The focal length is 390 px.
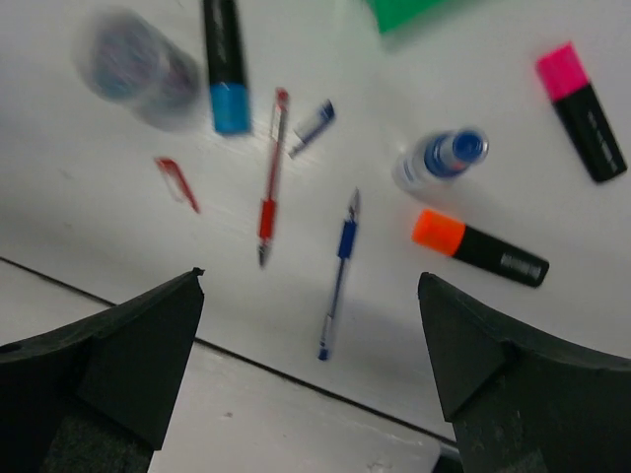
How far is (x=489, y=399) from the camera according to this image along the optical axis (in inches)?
3.37

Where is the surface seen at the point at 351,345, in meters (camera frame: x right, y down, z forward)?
(0.022, 0.090, 0.310)

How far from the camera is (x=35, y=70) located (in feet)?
0.98

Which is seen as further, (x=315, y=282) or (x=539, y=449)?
(x=315, y=282)

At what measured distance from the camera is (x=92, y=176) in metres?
0.31

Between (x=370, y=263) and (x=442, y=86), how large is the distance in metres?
0.15

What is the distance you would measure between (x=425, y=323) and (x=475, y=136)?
8.8cm

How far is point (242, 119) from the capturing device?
0.29 meters

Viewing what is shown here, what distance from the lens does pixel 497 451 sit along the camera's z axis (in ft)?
0.27

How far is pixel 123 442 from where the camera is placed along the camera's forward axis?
9.3 centimetres

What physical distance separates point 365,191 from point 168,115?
165 mm

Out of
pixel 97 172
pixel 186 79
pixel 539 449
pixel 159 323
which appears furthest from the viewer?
pixel 97 172

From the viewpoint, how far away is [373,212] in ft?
0.99

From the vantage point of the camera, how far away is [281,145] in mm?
299

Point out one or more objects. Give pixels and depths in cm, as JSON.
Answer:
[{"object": "small blue cap", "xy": [314, 120], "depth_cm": 29.7}, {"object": "stationery", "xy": [346, 239], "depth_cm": 30.1}, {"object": "grey tin", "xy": [123, 69], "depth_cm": 25.8}, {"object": "small red cap", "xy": [177, 182], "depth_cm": 30.4}]

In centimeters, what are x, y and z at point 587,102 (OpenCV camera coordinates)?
(18.9, -9.4, 27.5)

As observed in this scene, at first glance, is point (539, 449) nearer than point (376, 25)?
Yes

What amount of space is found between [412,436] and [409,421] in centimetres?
1.1
